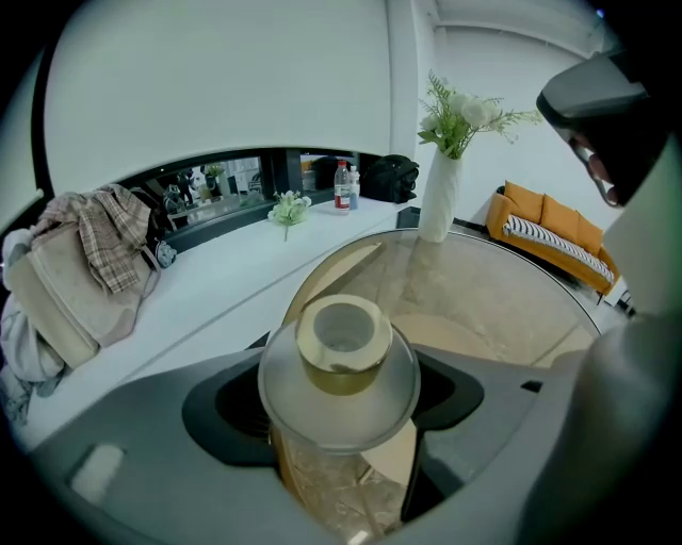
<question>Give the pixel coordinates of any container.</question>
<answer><340, 366></answer>
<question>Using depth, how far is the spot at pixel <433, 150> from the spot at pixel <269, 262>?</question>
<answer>1879 millimetres</answer>
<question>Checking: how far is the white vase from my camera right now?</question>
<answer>278 millimetres</answer>
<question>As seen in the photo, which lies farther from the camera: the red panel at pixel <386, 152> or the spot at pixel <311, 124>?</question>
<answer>I don't see a red panel.</answer>
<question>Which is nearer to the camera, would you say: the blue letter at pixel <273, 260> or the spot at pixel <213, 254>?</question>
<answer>I can't spot any blue letter.</answer>
